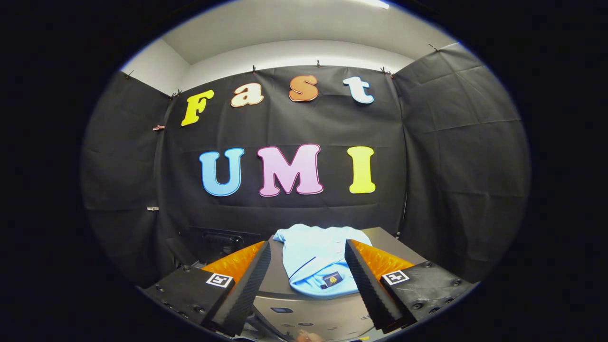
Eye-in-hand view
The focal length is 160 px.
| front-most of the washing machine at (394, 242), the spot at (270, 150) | The washing machine at (394, 242) |
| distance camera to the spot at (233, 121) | 845 millimeters |
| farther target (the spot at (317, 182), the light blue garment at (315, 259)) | The spot at (317, 182) |
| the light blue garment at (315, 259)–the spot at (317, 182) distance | 554 millimeters |
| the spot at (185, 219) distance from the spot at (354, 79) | 1632 millimeters |
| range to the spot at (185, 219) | 784 millimeters |
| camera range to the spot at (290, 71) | 878 millimeters |
